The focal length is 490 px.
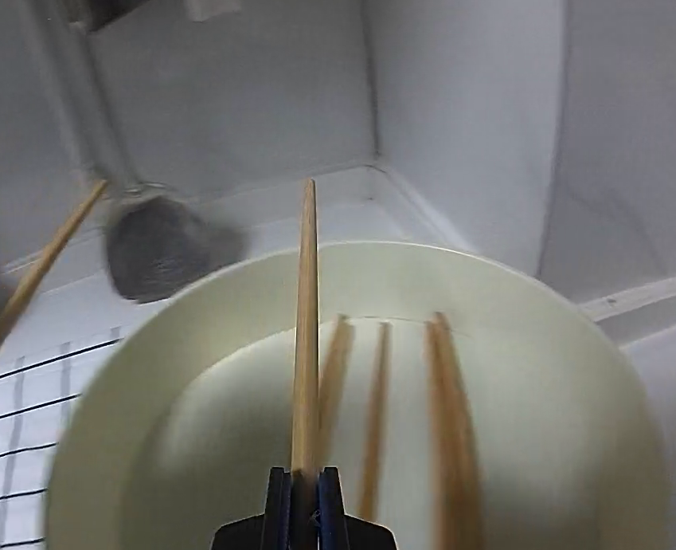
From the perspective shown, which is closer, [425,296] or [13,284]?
[425,296]

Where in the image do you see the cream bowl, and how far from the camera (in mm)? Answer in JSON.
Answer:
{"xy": [107, 371], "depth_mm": 241}

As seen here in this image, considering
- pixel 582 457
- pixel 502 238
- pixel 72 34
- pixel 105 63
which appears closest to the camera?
pixel 582 457

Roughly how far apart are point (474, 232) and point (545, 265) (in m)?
0.080

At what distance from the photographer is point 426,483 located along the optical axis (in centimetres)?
22.8

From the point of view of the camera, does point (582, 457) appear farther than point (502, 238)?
No

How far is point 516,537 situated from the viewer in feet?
0.655

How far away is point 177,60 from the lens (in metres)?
0.388

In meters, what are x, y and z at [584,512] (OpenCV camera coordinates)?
(0.128, 0.112, 0.203)

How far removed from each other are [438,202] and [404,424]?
199 millimetres

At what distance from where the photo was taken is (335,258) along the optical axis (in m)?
0.309

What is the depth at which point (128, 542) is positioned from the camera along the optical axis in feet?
0.691

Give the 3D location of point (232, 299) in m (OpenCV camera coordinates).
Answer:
(-0.065, 0.014, 0.301)

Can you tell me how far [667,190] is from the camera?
10.52 inches

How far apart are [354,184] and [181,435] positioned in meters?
0.317

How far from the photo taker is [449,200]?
1.218ft

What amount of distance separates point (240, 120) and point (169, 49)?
0.097 metres

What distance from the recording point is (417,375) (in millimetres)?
285
